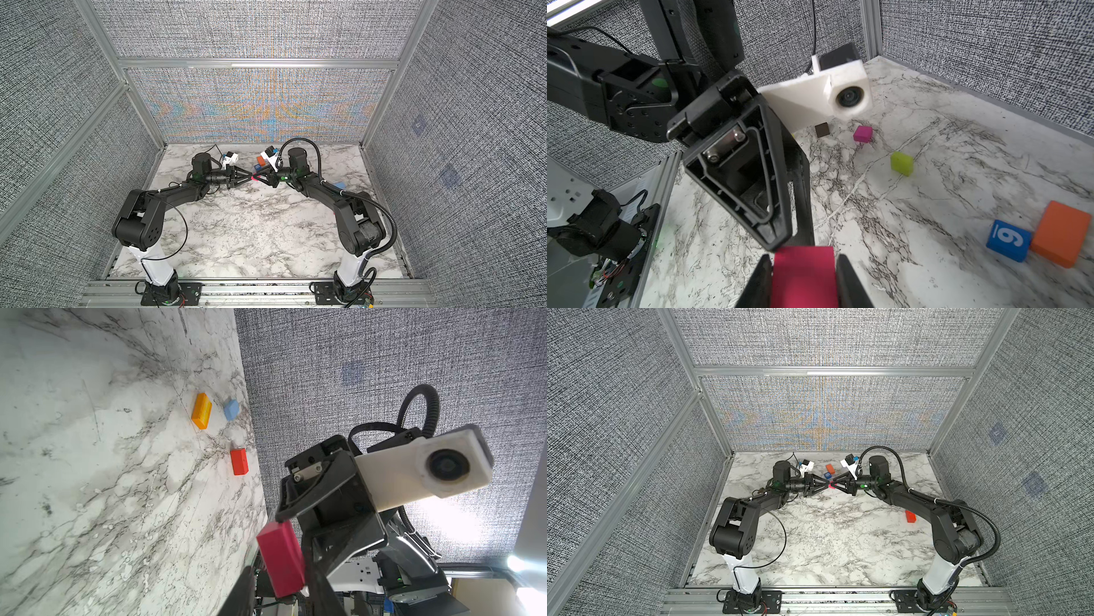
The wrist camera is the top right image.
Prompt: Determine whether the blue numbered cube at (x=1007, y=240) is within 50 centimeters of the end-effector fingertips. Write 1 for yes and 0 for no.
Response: 1

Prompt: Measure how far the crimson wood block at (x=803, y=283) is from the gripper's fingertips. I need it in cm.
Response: Roughly 0.7 centimeters

